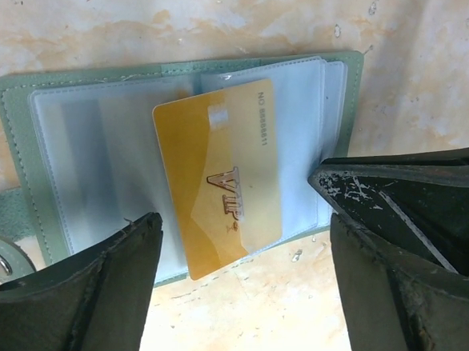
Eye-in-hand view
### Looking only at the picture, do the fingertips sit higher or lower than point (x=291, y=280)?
higher

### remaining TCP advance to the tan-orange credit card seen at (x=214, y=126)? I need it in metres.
0.025 metres

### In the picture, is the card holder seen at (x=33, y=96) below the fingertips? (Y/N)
N

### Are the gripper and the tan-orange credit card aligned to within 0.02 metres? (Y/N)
N

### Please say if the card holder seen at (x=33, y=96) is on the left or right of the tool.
left

